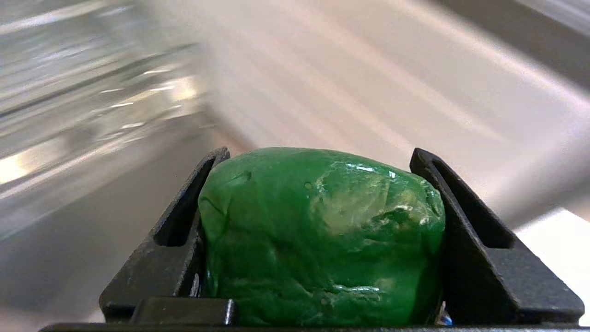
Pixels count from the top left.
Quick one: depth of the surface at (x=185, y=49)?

41.2 centimetres

